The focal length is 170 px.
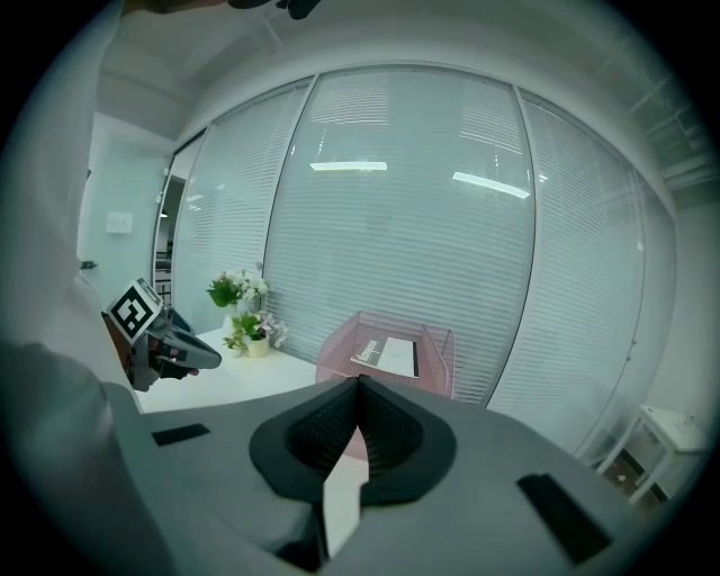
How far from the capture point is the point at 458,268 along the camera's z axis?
1.809 ft

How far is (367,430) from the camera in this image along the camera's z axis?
0.295ft

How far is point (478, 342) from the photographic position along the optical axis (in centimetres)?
54.4

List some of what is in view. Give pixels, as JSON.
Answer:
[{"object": "organizer", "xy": [338, 353]}, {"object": "notebook", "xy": [387, 353]}]

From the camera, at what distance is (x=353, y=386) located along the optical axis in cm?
9.8

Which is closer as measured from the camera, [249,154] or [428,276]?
[428,276]

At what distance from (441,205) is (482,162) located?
0.279 meters

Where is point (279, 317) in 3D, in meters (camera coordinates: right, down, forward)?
(-0.364, 0.136, 0.718)

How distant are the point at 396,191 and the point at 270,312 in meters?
0.740

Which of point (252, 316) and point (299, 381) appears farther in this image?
point (252, 316)

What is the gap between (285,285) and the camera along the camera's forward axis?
2.305ft

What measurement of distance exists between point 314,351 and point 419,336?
0.431 m

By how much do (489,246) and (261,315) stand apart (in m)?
0.932

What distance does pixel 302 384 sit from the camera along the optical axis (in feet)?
1.734

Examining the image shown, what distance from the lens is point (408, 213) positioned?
1.898ft

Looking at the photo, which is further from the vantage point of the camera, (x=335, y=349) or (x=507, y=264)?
(x=507, y=264)

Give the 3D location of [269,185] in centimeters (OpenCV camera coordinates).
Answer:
(-44.2, -49.9, 69.5)

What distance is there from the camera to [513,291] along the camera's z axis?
50.8 centimetres
